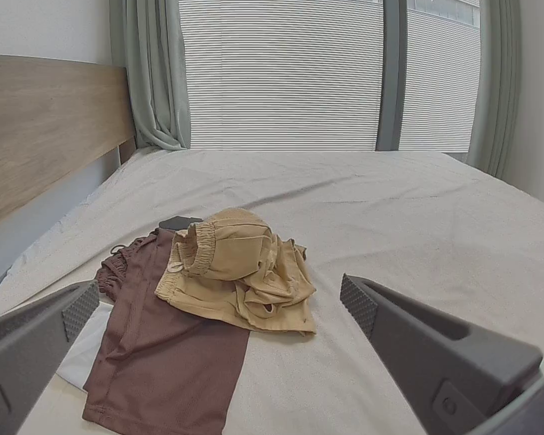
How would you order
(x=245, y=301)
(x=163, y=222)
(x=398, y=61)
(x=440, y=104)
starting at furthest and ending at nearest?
(x=440, y=104), (x=398, y=61), (x=163, y=222), (x=245, y=301)

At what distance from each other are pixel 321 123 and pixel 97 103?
4.176 feet

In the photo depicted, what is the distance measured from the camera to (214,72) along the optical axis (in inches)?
50.13

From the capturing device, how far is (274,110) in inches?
57.43

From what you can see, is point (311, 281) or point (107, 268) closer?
point (107, 268)

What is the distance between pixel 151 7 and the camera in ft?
2.970

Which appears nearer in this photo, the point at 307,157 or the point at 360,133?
the point at 307,157

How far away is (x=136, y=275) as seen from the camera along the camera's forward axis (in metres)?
0.443

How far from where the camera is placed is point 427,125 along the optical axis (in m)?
1.606

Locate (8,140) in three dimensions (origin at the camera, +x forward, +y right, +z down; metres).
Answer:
(0.393, -0.620, -0.147)

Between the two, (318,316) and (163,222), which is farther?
(163,222)

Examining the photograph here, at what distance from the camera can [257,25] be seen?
1.200 meters

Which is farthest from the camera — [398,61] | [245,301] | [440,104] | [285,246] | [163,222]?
[440,104]

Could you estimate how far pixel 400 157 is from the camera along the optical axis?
1454 mm

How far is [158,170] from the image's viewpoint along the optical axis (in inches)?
40.22

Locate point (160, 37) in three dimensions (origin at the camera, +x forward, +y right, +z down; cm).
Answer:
(101.3, -54.6, -90.3)

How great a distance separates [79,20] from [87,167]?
62.1 centimetres

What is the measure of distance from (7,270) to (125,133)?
0.913 metres

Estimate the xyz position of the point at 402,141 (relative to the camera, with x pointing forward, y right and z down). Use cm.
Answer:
(162.6, 88.7, -45.6)

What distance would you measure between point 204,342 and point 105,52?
124.6 centimetres

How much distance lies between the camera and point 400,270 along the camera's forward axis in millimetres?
608

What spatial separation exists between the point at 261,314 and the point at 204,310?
0.329 ft

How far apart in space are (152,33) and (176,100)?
0.380m
